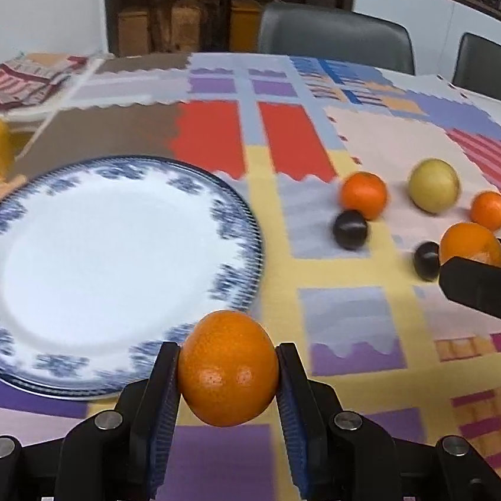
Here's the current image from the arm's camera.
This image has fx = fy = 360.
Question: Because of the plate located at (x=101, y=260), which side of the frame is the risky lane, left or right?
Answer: left

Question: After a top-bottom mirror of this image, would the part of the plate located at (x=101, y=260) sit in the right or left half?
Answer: left

